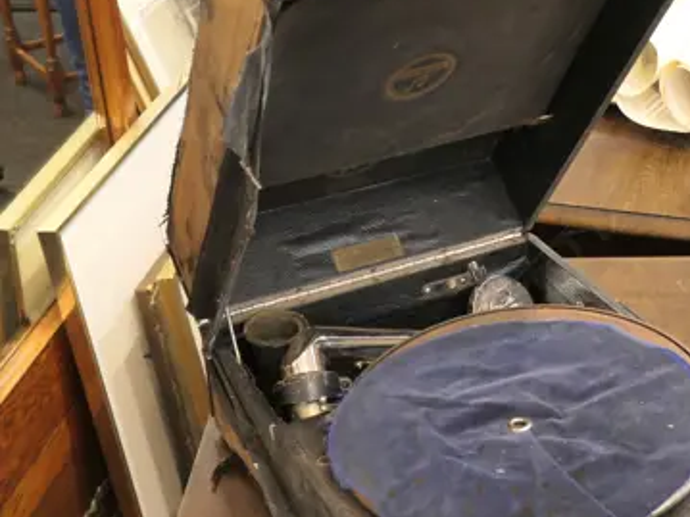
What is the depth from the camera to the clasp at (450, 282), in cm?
125.3
